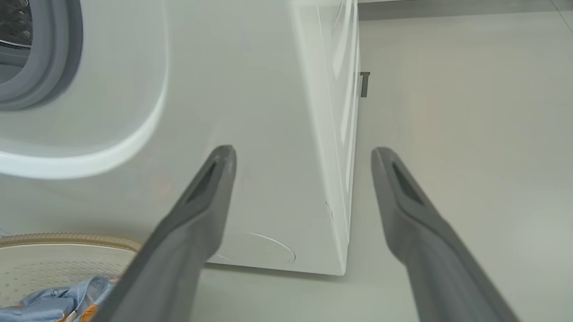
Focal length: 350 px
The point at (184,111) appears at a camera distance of 9.2 inches.
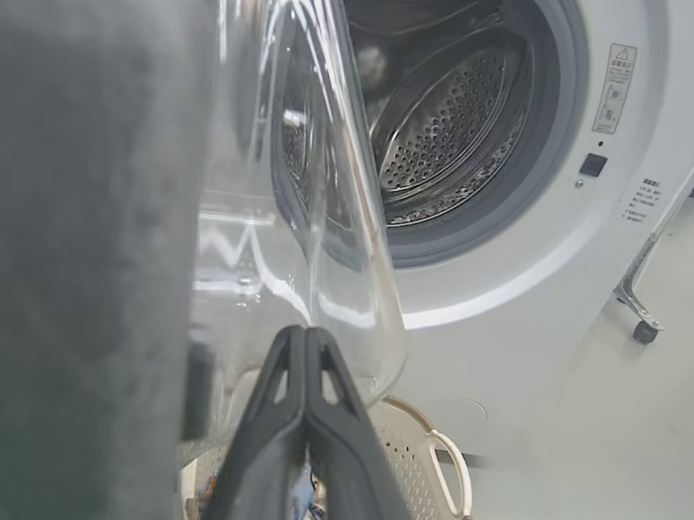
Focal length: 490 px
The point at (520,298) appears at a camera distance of 19.7 inches.
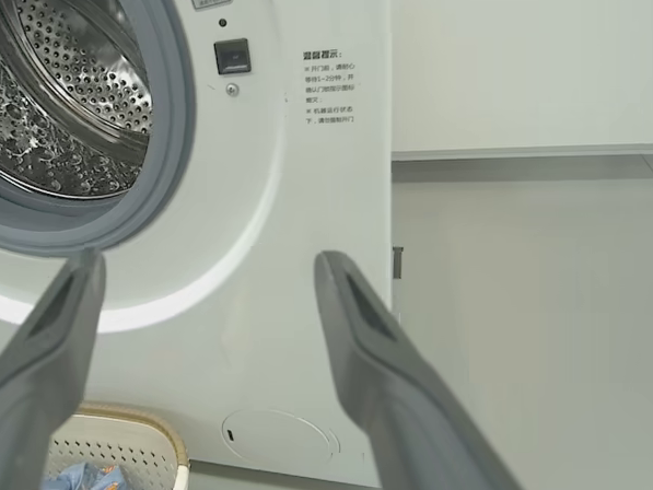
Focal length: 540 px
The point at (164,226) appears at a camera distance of 16.2 inches.
